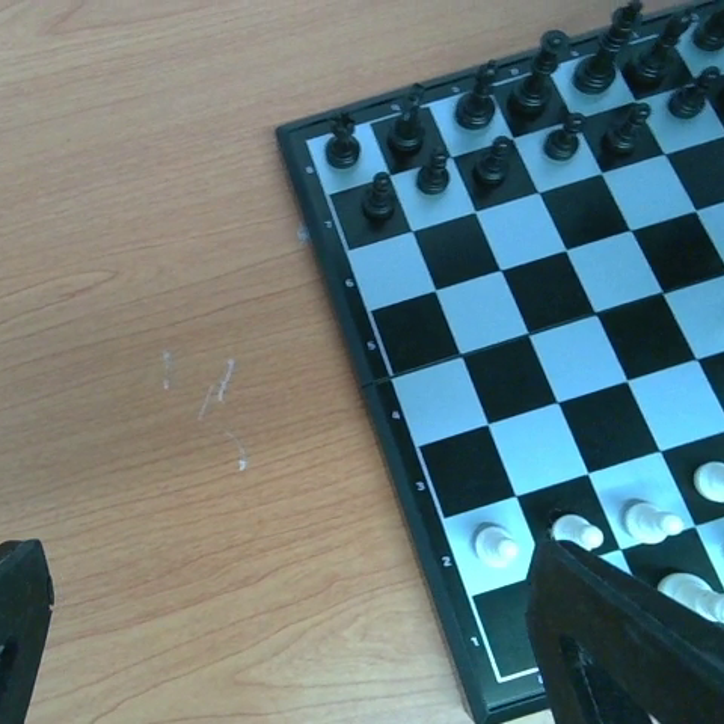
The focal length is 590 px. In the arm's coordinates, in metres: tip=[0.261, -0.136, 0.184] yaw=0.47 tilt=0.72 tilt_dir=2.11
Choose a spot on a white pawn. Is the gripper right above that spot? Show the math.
White pawn: pixel (720, 481)
Where the gripper would land: (313, 550)
Error right in the picture ≈ 0.162 m
Error up in the picture ≈ 0.025 m
Picture right, in the arm's axes = (cos(yaw), sin(yaw)) = (cos(0.47), sin(0.47)) = (0.892, 0.453)
Picture up, in the arm's axes = (-sin(yaw), cos(yaw)) = (-0.453, 0.892)
Move = error right × picture right + error up × picture up = 0.162 × (0.892, 0.453) + 0.025 × (-0.453, 0.892) = (0.133, 0.096) m
Target = tip + move = (0.261, -0.136) + (0.133, 0.096) = (0.394, -0.040) m
Length of the move = √(0.133² + 0.096²) = 0.164 m
Lined up (within 0.02 m)? 0.164 ≥ 0.02, so no
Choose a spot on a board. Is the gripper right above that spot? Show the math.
Board: pixel (555, 347)
Where the gripper would land: (313, 550)
Error right in the picture ≈ 0.108 m
Error up in the picture ≈ 0.085 m
Picture right, in the arm's axes = (cos(yaw), sin(yaw)) = (cos(0.47), sin(0.47)) = (0.892, 0.453)
Picture up, in the arm's axes = (-sin(yaw), cos(yaw)) = (-0.453, 0.892)
Move = error right × picture right + error up × picture up = 0.108 × (0.892, 0.453) + 0.085 × (-0.453, 0.892) = (0.058, 0.125) m
Target = tip + move = (0.261, -0.136) + (0.058, 0.125) = (0.319, -0.011) m
Length of the move = √(0.058² + 0.125²) = 0.138 m
Lined up (within 0.02 m)? 0.138 ≥ 0.02, so no
